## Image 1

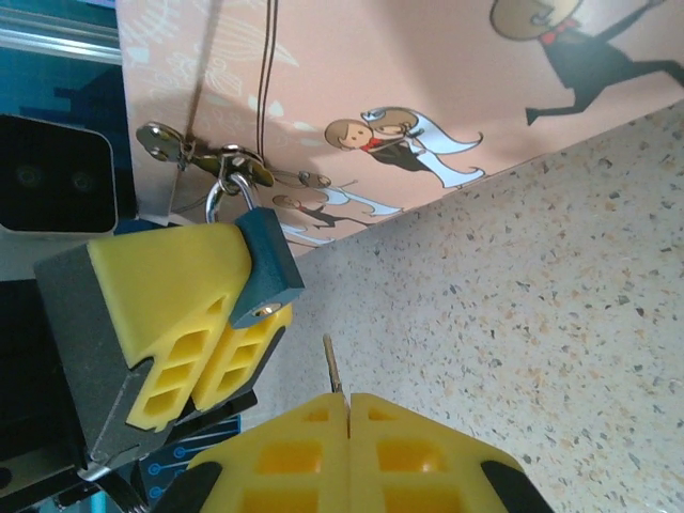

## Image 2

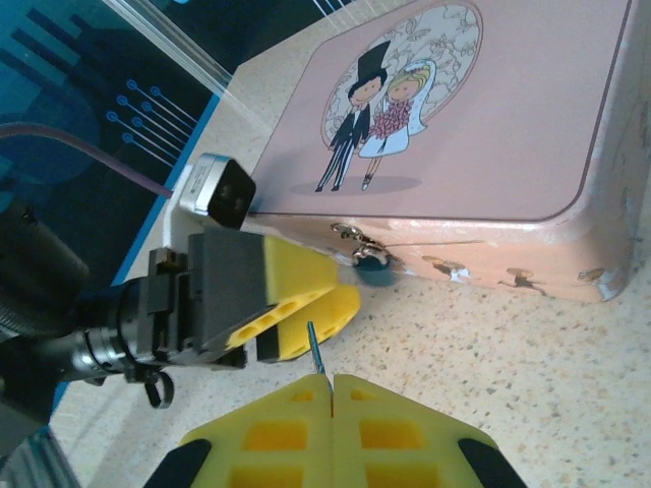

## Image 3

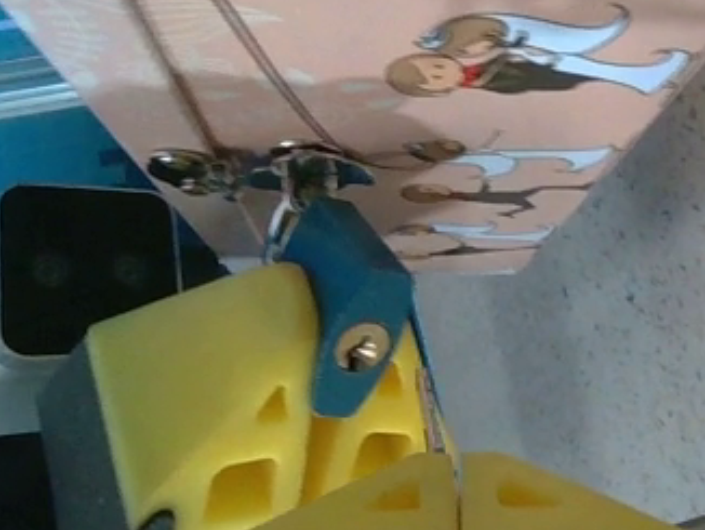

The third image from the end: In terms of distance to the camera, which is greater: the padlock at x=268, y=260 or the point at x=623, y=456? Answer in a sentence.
Between the padlock at x=268, y=260 and the point at x=623, y=456, the one lying at greater depth is the point at x=623, y=456.
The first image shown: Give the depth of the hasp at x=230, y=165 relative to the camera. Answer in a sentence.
The camera sees the hasp at x=230, y=165 at a depth of 11.5 cm.
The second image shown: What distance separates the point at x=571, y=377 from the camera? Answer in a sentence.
The point at x=571, y=377 lies at roughly 18.9 cm from the camera.
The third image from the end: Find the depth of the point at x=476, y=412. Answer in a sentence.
The point at x=476, y=412 lies at roughly 18.2 cm from the camera.
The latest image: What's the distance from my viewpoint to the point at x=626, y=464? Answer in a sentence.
The point at x=626, y=464 lies at roughly 31.6 cm from the camera.
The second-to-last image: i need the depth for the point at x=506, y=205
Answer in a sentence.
The picture puts the point at x=506, y=205 at a depth of 15.6 cm.
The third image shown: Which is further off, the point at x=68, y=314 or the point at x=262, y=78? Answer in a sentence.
Ranking the point at x=68, y=314 and the point at x=262, y=78 by depth, the farther comes out as the point at x=68, y=314.
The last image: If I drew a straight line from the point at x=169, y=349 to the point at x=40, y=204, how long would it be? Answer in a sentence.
As the crow flies, the point at x=169, y=349 to the point at x=40, y=204 is 9.1 cm.
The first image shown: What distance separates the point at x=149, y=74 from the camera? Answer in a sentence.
The point at x=149, y=74 sits 8.5 cm from the camera.
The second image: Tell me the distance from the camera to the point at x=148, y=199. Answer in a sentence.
The z-distance from the camera to the point at x=148, y=199 is 76.4 cm.
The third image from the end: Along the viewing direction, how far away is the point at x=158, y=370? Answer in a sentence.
The distance from the camera to the point at x=158, y=370 is 10.5 cm.
